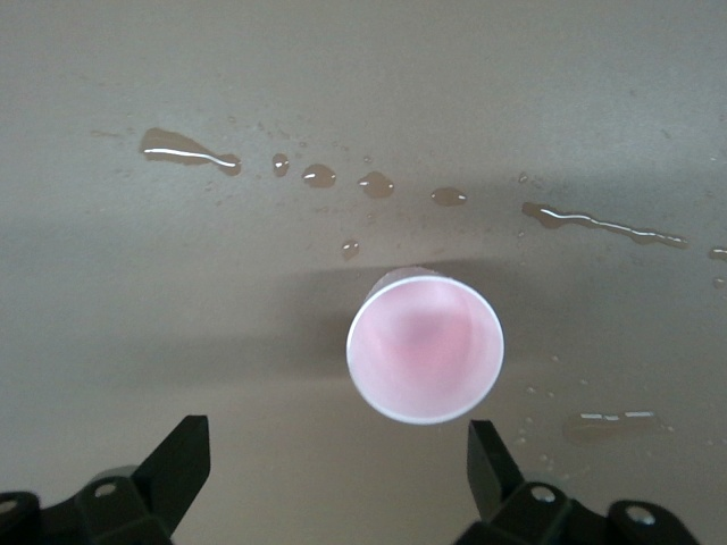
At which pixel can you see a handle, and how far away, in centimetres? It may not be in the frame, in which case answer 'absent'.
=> absent
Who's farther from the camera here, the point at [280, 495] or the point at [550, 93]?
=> the point at [280, 495]
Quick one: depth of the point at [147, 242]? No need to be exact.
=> 29 cm
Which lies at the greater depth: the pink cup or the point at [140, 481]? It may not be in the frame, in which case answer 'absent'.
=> the pink cup
